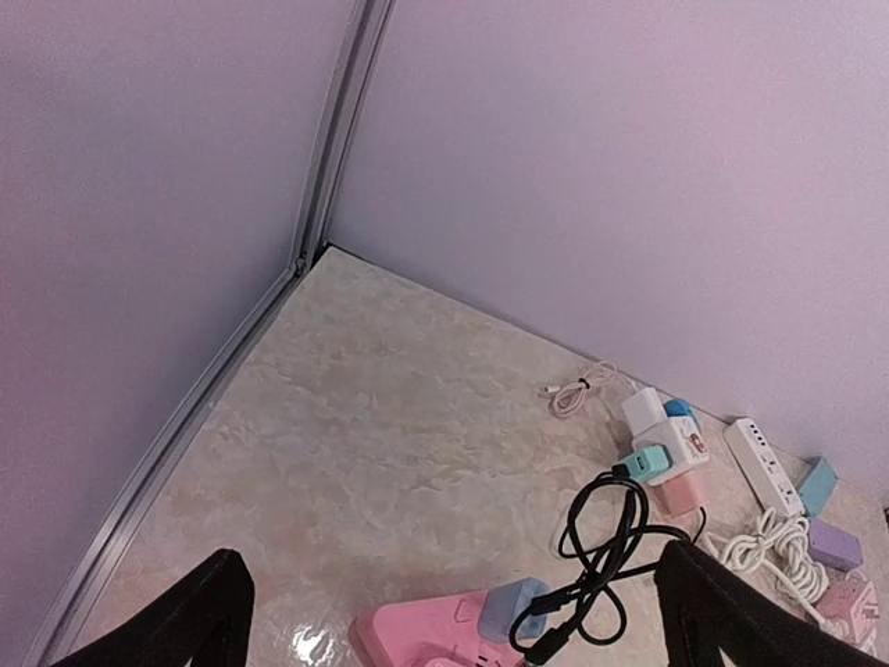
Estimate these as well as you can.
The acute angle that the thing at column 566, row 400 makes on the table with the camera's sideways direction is 30°.
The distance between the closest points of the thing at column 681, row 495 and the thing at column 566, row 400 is 4.9 inches.
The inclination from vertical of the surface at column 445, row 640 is 79°.
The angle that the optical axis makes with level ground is 42°.
